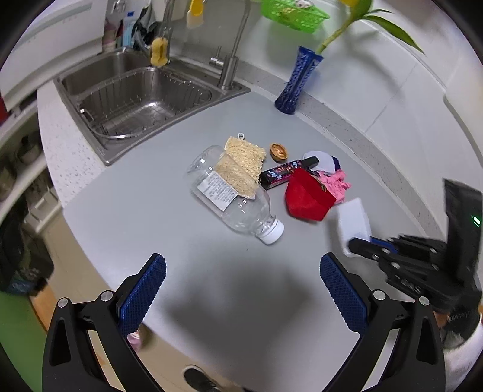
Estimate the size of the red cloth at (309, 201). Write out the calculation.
Real size ≈ 6.6 cm
Edge pixels: (288, 184), (326, 214)
Apparent size = √((326 - 288)² + (214 - 184)²) = 48 px
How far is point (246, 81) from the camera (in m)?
0.464
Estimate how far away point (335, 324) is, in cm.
19.5
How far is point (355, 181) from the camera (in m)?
0.359
